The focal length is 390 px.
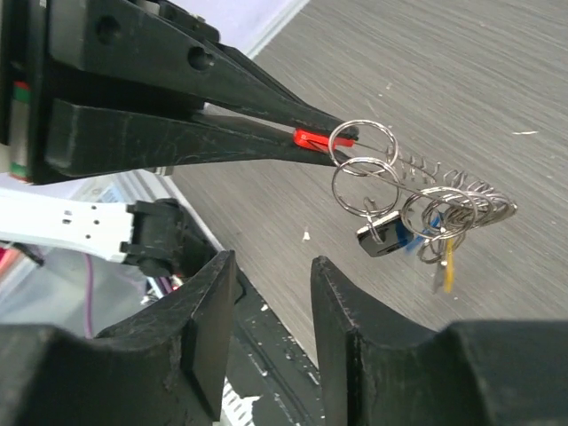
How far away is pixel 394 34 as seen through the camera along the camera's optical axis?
57.8cm

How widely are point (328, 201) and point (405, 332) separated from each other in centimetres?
45.4

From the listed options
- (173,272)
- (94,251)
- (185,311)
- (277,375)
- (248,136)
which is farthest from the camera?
(173,272)

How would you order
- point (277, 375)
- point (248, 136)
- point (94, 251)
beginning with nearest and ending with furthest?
point (248, 136) < point (94, 251) < point (277, 375)

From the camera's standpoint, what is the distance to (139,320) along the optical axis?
0.082 meters

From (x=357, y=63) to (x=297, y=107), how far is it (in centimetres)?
48.2

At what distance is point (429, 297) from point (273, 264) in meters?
0.202

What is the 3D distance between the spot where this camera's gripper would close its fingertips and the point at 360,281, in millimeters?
343

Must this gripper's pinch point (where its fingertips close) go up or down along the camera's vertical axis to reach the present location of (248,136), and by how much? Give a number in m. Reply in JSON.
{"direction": "up", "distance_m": 0.050}

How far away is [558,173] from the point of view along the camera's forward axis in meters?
0.427

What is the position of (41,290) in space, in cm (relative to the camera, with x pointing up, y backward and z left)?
(-14.3, -69.1, 44.5)

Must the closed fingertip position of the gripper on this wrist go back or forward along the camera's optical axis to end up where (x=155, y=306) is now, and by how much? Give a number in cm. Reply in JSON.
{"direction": "back", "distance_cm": 5.7}

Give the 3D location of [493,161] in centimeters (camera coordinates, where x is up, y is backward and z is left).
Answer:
(6.1, -46.0, -25.0)

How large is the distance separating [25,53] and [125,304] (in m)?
0.556

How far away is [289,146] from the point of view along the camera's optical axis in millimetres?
161

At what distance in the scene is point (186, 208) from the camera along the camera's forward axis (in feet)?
2.042

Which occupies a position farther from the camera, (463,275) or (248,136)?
(463,275)

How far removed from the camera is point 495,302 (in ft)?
1.341

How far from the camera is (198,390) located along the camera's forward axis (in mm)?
83

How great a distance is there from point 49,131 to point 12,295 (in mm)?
776

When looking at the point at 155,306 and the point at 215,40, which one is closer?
the point at 155,306

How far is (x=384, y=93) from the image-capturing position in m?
0.549

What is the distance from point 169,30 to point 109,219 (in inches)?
14.05

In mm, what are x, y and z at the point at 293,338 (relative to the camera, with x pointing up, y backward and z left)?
(-158, -481, -12)

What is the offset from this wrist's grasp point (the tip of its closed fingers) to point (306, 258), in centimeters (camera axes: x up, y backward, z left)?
(-4.1, -36.1, -3.5)

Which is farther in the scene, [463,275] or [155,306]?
[463,275]

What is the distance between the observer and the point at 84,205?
16.74 inches
